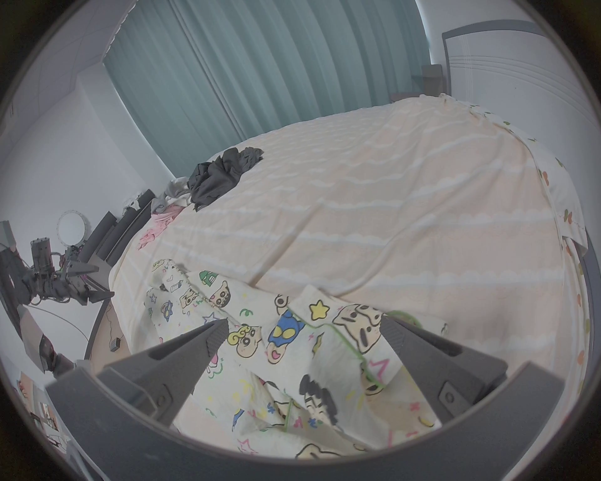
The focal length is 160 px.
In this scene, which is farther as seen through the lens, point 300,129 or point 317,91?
point 317,91

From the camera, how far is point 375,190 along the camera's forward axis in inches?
10.79

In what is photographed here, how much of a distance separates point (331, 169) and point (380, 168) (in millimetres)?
115

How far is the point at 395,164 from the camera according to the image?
0.949ft

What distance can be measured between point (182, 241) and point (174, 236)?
0.355ft

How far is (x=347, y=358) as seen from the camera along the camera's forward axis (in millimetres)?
112

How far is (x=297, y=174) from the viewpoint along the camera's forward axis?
1.409 feet

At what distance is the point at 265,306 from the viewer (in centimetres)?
20.5

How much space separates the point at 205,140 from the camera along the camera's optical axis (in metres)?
1.535

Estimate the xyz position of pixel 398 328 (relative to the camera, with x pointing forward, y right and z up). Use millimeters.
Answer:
(72, 52, -47)

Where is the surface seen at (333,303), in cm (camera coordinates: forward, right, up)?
(16.8, 3.6, -6.8)

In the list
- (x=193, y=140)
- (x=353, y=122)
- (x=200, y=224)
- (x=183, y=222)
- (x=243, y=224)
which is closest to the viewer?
(x=243, y=224)

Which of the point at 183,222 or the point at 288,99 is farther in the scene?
the point at 288,99

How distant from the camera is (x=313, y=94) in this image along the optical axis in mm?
1005

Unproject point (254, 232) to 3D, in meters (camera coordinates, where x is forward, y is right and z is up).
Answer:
(0.329, -0.095, 0.018)

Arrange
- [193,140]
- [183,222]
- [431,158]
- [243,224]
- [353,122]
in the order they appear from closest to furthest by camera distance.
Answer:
[431,158] → [243,224] → [183,222] → [353,122] → [193,140]

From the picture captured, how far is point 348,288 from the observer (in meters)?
0.187

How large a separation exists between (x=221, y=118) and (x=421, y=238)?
1.918 metres

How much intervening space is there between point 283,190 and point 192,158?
2.159m

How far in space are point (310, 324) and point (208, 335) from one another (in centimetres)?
11.4

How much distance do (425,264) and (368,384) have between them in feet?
0.470

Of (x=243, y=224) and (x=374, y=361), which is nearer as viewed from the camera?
(x=374, y=361)

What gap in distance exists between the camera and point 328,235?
255mm
